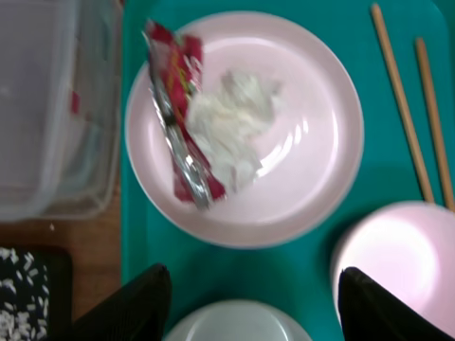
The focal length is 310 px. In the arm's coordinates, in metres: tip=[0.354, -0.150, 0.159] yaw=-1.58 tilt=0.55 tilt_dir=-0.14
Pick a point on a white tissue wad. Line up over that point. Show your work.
White tissue wad: at (232, 124)
Going straight down, the gripper lands at: (240, 230)
Error right in the image ≈ -0.007 m
Error up in the image ≈ 0.087 m
Image right, in the arm's axes = (cos(yaw), sin(yaw)) = (cos(-1.58), sin(-1.58)) = (-0.009, -1.000)
Image up, in the arm's axes = (-sin(yaw), cos(yaw)) = (1.000, -0.009)
Move = error right · image right + error up · image up = -0.007 · (-0.009, -1.000) + 0.087 · (1.000, -0.009) = (0.087, 0.006) m
Goal = tip + move = (0.354, -0.150) + (0.087, 0.006) = (0.441, -0.144) m
Distance to move = √(0.087² + 0.006²) = 0.087 m
Lined up already (within 0.02 m)? 0.087 ≥ 0.02, so no
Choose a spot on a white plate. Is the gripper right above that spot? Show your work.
White plate: at (313, 180)
Going straight down, the gripper lands at: (240, 230)
Error right in the image ≈ 0.061 m
Error up in the image ≈ 0.042 m
Image right, in the arm's axes = (cos(yaw), sin(yaw)) = (cos(-1.58), sin(-1.58)) = (-0.009, -1.000)
Image up, in the arm's axes = (-sin(yaw), cos(yaw)) = (1.000, -0.009)
Move = error right · image right + error up · image up = 0.061 · (-0.009, -1.000) + 0.042 · (1.000, -0.009) = (0.041, -0.061) m
Goal = tip + move = (0.354, -0.150) + (0.041, -0.061) = (0.395, -0.211) m
Distance to move = √(0.041² + (-0.061)²) = 0.073 m
Lined up (within 0.02 m)? 0.073 ≥ 0.02, so no
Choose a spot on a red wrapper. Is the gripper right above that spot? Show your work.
Red wrapper: at (176, 105)
Going straight down, the gripper lands at: (240, 230)
Error right in the image ≈ -0.047 m
Error up in the image ≈ 0.091 m
Image right, in the arm's axes = (cos(yaw), sin(yaw)) = (cos(-1.58), sin(-1.58)) = (-0.009, -1.000)
Image up, in the arm's axes = (-sin(yaw), cos(yaw)) = (1.000, -0.009)
Move = error right · image right + error up · image up = -0.047 · (-0.009, -1.000) + 0.091 · (1.000, -0.009) = (0.091, 0.046) m
Goal = tip + move = (0.354, -0.150) + (0.091, 0.046) = (0.445, -0.104) m
Distance to move = √(0.091² + 0.046²) = 0.102 m
Lined up (within 0.02 m)? 0.102 ≥ 0.02, so no
